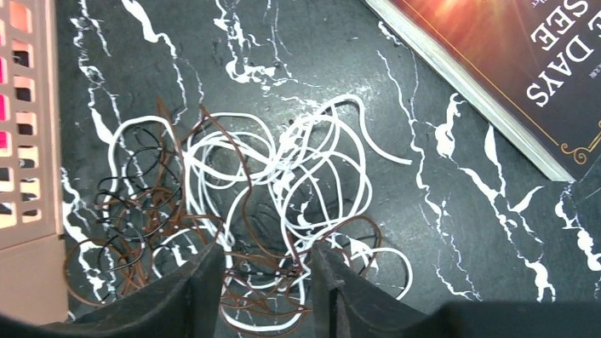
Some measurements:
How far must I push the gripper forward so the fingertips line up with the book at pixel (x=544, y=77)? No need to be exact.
11 centimetres.

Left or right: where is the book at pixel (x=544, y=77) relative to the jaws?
Right.

